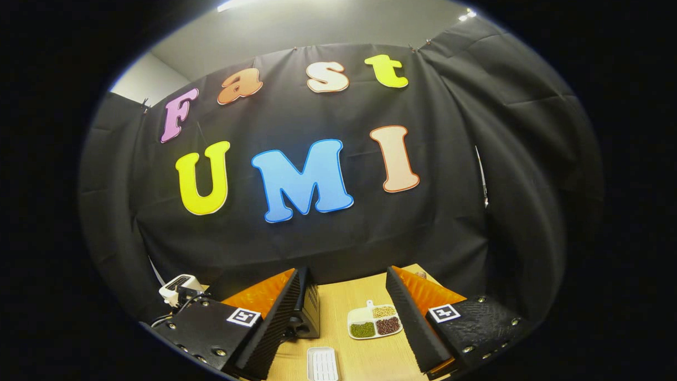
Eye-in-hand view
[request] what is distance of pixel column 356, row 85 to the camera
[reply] About 65.0cm from the camera.
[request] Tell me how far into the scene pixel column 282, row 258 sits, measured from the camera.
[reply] About 63.6cm from the camera.
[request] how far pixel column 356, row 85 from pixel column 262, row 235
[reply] Roughly 82.4cm.
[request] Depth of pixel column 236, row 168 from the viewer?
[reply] Looks like 60.1cm.
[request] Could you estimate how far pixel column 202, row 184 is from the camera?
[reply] Its depth is about 56.0cm.
